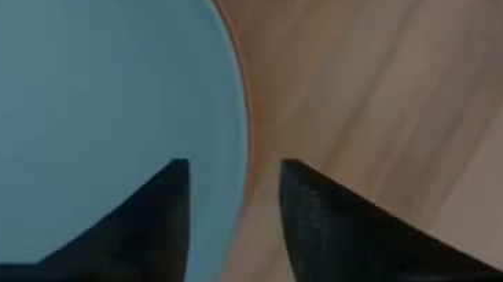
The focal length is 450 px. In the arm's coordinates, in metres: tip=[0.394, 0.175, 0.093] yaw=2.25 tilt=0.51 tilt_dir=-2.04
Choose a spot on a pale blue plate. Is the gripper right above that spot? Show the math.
Pale blue plate: pixel (7, 88)
Going straight down, the gripper lands at: (271, 171)
Error right in the picture ≈ -0.106 m
Error up in the picture ≈ 0.036 m
Picture right, in the arm's axes = (cos(yaw), sin(yaw)) = (cos(2.25), sin(2.25)) = (-0.628, 0.778)
Picture up, in the arm's axes = (-sin(yaw), cos(yaw)) = (-0.778, -0.628)
Move = error right × picture right + error up × picture up = -0.106 × (-0.628, 0.778) + 0.036 × (-0.778, -0.628) = (0.039, -0.105) m
Target = tip + move = (0.394, 0.175) + (0.039, -0.105) = (0.433, 0.070) m
Length of the move = √(0.039² + (-0.105)²) = 0.112 m
Lined up (within 0.02 m)? 0.112 ≥ 0.02, so no
